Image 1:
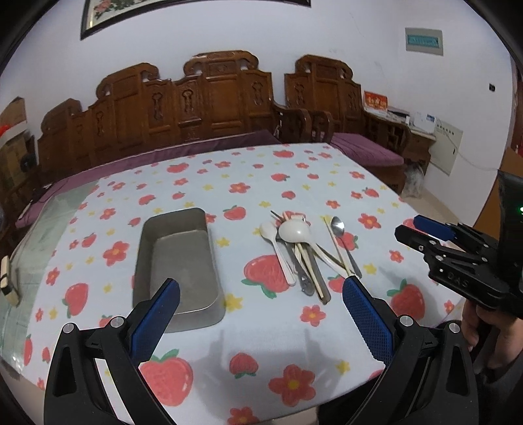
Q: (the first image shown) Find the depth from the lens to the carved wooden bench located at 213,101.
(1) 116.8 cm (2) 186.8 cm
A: 1
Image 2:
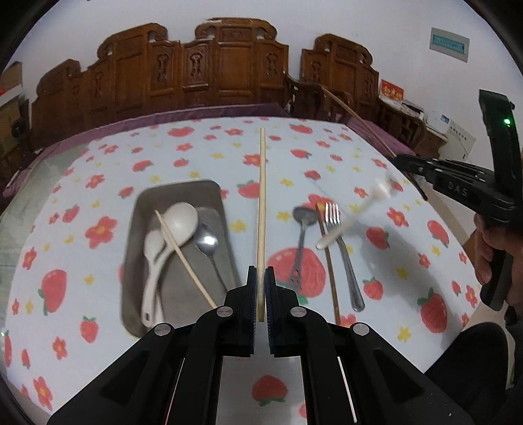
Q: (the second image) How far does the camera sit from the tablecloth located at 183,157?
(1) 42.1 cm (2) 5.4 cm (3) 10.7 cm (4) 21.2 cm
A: 1
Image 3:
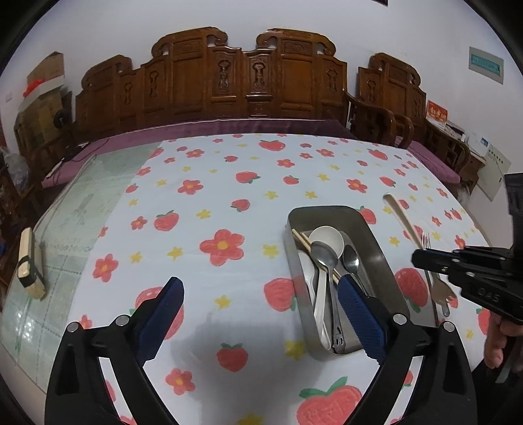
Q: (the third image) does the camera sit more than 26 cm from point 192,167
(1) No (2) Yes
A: 2
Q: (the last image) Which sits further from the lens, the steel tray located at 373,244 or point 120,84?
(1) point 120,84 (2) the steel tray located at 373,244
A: 1
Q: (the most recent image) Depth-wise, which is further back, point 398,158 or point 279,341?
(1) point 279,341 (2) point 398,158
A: 2
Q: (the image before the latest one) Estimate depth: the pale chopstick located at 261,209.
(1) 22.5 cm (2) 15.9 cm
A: 2
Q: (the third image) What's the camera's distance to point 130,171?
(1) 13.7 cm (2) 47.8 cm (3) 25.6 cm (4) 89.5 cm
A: 2
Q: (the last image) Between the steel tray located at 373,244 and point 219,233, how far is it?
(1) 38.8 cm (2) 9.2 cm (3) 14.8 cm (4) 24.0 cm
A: 4
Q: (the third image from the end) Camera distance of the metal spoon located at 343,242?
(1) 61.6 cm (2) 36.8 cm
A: 2
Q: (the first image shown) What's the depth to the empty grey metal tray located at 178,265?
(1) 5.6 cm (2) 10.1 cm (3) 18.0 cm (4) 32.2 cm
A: 4
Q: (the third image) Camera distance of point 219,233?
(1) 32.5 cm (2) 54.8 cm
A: 1
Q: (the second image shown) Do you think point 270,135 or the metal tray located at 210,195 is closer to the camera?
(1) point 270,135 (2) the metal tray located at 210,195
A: 2
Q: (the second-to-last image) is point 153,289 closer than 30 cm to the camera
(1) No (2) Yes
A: 2
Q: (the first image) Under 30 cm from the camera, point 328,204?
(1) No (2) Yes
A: 1
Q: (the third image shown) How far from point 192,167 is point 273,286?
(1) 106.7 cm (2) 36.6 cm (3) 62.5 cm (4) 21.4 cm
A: 2
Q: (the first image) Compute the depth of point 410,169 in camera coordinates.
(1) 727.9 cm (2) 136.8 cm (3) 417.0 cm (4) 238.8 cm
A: 2
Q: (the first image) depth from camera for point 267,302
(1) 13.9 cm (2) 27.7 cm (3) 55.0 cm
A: 2
